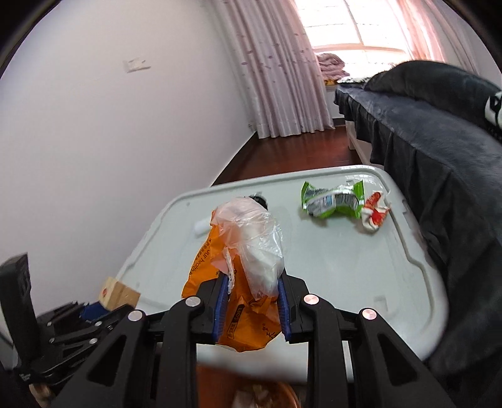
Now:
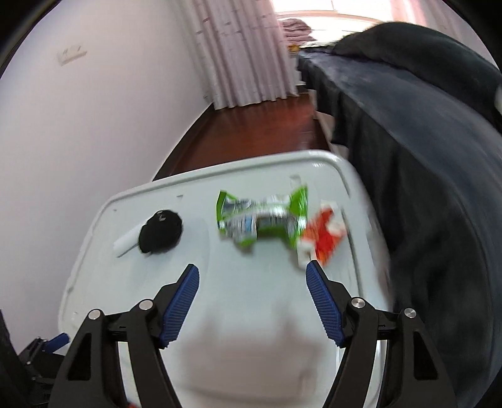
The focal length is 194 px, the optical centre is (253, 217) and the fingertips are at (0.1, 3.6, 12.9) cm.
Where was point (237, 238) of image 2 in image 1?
[318, 212]
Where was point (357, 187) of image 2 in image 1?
[393, 186]
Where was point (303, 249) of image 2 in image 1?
[365, 215]
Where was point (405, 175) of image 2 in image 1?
[422, 170]
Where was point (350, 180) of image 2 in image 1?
[388, 182]
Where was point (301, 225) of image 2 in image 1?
[360, 204]
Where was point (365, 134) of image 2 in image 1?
[396, 150]
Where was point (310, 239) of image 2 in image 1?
[369, 209]
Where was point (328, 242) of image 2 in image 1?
[378, 216]
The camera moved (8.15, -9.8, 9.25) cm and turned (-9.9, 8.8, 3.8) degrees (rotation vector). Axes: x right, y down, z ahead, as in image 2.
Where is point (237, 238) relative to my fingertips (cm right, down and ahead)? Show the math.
Match in image 1: (318, 212)
Lens distortion: small
Without the rotation = (318, 212) rotated by (9.9, -8.8, -3.8) degrees = (286, 175)
Disparity in y = 175 - 238 = -63 px
Pixels from centre = 175 - 217 = -42 px
Depth = (focal length * move down - pixels from centre * move ahead) / disparity = (194 * (-9.8) - (-42) * 9.25) / (-63) = (-1901.2 - (-388.5)) / (-63) = -1512.7 / (-63) = 24.0 cm
Right of the camera ~ -2.1 cm
Down from the camera ~ 2.5 cm
Offset = (right, down, depth) - fingertips = (-2.1, 2.5, 24.0) - (0.1, 3.6, 12.9) = (-2.2, -1.1, 11.1) cm
Would the fingertips close on that exact spot? no
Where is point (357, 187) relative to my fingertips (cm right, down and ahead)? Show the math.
Match in image 1: (393, 186)
Lens distortion: too large to triangulate
Depth by eye ~ 26.5 cm
Right of the camera ~ 16.1 cm
Down from the camera ~ -4.7 cm
Offset = (right, down, depth) - fingertips = (16.1, -4.7, 26.5) - (0.1, 3.6, 12.9) = (16.0, -8.3, 13.6) cm
Would the fingertips close on that exact spot? no
